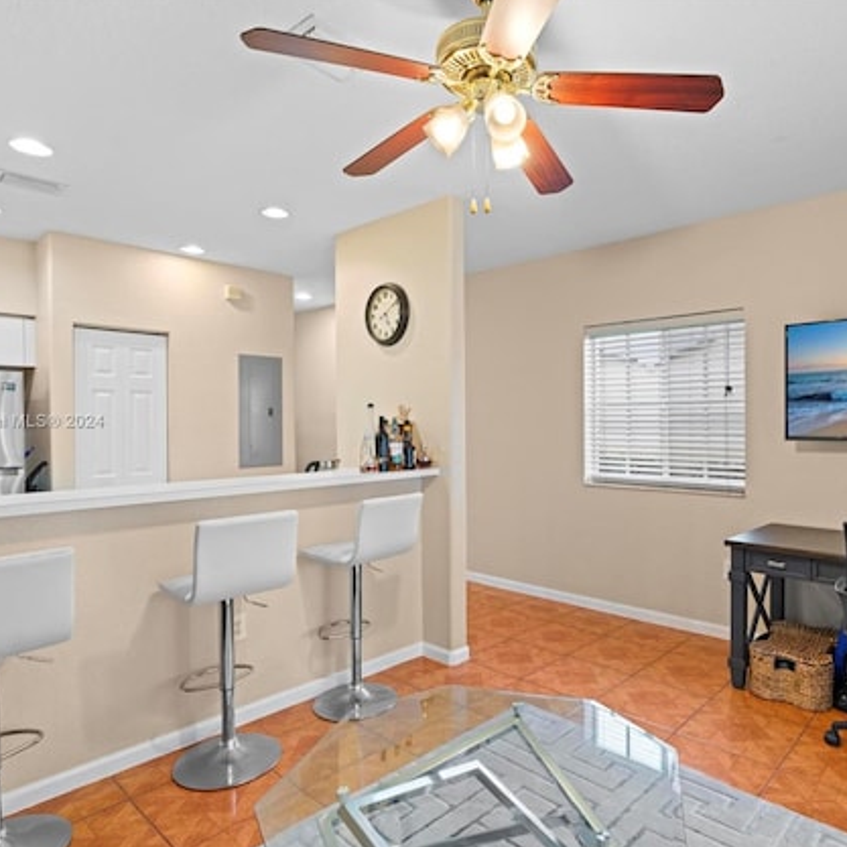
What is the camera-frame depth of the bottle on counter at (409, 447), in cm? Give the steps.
Edge pixels: (406, 420), (411, 469)
Physical size parallel to the image plane: about 29.6 cm
Apparent size = sqrt((411 - 406)^2 + (469 - 420)^2) = 49 px
Focal length: about 610 px
Distance = focal length * physical size / apparent size = 610 * 29.6 / 49 = 368.5 cm
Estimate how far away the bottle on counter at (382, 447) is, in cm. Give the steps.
Edge pixels: (381, 415), (383, 471)
Physical size parallel to the image plane: about 33.2 cm
Apparent size = sqrt((383 - 381)^2 + (471 - 415)^2) = 56 px
Distance = focal length * physical size / apparent size = 610 * 33.2 / 56 = 361.6 cm
